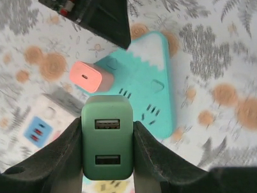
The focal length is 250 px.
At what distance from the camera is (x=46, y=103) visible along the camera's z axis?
0.351 m

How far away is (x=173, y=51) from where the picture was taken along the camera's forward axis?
14.04 inches

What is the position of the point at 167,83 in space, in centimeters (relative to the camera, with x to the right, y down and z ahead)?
(4.7, -1.6, 31.0)

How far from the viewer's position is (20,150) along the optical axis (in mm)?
382

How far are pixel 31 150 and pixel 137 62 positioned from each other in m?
0.213

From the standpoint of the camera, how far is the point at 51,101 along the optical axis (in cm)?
35.0

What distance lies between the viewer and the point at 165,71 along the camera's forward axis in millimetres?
310

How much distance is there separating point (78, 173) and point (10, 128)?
36.6 centimetres

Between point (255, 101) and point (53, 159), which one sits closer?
point (53, 159)

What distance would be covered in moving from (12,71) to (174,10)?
274mm

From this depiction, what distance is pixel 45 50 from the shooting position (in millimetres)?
397

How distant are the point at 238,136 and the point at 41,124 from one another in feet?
0.864

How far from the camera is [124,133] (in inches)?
4.81

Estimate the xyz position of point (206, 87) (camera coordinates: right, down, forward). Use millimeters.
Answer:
(104, -12, 342)

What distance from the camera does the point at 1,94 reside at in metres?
0.402

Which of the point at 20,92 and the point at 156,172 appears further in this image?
the point at 20,92

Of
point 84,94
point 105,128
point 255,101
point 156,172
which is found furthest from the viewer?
point 84,94
